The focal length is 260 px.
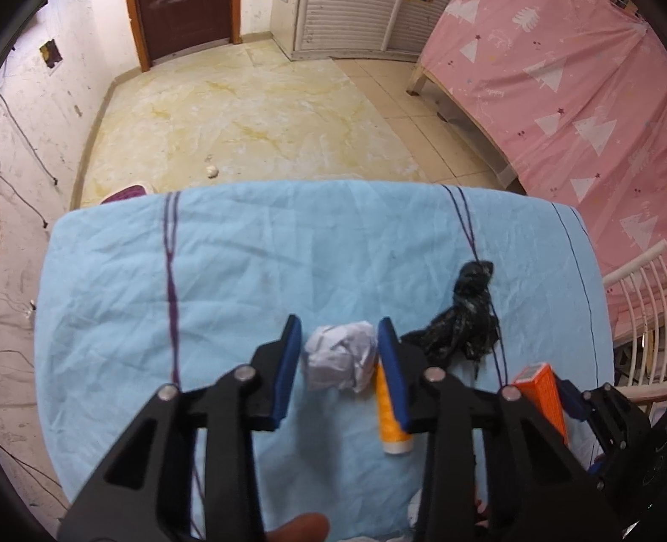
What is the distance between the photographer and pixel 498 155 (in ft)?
4.057

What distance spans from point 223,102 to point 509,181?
1.650m

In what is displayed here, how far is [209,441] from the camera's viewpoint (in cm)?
5.0

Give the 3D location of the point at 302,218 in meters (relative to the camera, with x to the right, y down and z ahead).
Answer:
(-0.019, -0.032, 0.156)

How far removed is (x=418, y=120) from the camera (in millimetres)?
1368

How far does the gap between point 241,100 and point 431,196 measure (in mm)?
1518

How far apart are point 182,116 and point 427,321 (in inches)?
64.21

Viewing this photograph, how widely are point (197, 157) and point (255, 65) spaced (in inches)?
38.32

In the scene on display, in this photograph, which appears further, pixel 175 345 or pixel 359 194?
pixel 359 194

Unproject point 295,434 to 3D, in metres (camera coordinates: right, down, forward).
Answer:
(-0.020, 0.085, 0.116)

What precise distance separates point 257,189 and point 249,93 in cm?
155.6

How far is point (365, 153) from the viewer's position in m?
1.190

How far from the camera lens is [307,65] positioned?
1.427 m

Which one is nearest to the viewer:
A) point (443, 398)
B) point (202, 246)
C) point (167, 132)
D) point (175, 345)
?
point (443, 398)

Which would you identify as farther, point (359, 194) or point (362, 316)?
point (359, 194)

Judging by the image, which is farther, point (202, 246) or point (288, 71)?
point (288, 71)

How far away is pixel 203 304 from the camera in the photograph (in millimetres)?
130

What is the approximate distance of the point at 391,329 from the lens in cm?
11.0

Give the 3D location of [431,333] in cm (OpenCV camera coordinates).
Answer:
(4.9, 3.2, 12.3)

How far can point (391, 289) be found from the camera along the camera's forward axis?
0.151 metres

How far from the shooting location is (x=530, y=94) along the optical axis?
0.769m

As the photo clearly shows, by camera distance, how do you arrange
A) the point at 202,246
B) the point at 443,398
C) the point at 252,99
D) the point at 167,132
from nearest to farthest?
the point at 443,398
the point at 202,246
the point at 167,132
the point at 252,99

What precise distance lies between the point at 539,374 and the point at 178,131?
1.599 metres
